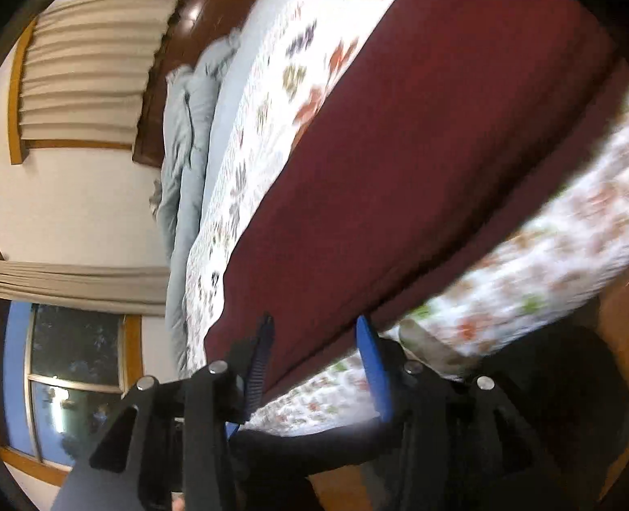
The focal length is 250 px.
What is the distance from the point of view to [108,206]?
1729 mm

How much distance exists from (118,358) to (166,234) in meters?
1.057

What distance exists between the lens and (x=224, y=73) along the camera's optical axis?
1122 mm

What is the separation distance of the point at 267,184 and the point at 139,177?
2375 millimetres

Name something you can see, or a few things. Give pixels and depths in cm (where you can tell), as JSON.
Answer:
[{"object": "grey duvet", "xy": [185, 137], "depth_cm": 110.7}, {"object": "pants", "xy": [416, 177]}, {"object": "window", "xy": [71, 380]}]

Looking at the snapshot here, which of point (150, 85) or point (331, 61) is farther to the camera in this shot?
point (150, 85)

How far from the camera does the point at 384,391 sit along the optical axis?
6.7 cm

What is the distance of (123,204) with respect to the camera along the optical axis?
1.849 meters

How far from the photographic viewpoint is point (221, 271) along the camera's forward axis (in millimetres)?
628

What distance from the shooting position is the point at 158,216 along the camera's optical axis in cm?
128.6

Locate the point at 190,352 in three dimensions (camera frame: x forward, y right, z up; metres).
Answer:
(1.034, -0.599, -0.464)

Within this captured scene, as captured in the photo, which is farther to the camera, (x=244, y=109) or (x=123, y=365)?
(x=123, y=365)

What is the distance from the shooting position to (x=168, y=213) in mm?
1271

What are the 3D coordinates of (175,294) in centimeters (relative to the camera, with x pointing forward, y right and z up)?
(108.9, -69.0, -19.2)

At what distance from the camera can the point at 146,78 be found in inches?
48.38

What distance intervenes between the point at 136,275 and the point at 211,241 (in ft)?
4.163

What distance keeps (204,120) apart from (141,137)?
1.100 m

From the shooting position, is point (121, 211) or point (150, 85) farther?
point (121, 211)
